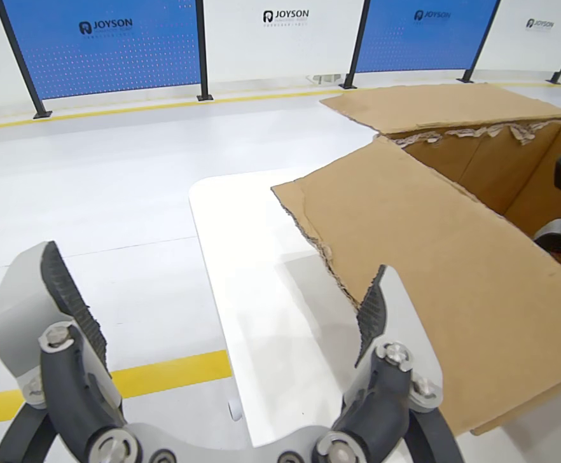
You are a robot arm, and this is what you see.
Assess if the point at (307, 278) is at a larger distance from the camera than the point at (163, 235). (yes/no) No
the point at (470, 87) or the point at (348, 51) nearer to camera The point at (470, 87)
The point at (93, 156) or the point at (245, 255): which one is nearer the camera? The point at (245, 255)
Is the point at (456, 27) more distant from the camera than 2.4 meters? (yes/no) Yes
